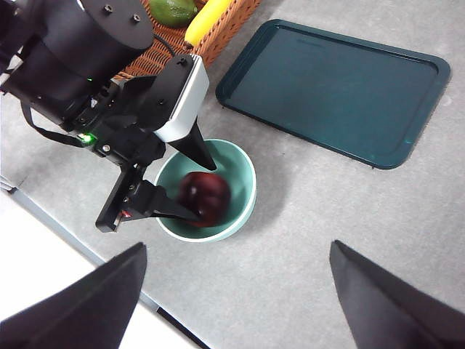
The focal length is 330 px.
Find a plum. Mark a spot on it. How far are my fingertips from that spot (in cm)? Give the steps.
Where the fingertips would meet: pixel (240, 252), depth ≈ 12.3 cm
Plum: pixel (205, 197), depth ≈ 34.3 cm
Ahead = object depth - fingertip depth = 34.3 - 12.3 = 22.0 cm
Right of the fingertips ≈ -3.5 cm
Down from the fingertips ≈ -0.5 cm
Distance = √(ahead² + right² + down²) = √(22.0² + (-3.5)² + (-0.5)²) = 22.3 cm
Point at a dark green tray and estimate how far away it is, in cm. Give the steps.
Pixel: (334, 88)
Opposite edges: (244, 48), (427, 120)
Apparent size = √((427 - 244)² + (120 - 48)²) = 197 px
Real size ≈ 26.8 cm
Distance from the camera = focal length × real size / apparent size = 330 × 26.8 / 197 = 44.9 cm
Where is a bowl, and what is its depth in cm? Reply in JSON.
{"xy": [244, 175], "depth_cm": 36.7}
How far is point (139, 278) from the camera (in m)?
0.11
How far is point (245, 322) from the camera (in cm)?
33.4
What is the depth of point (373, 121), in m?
0.39
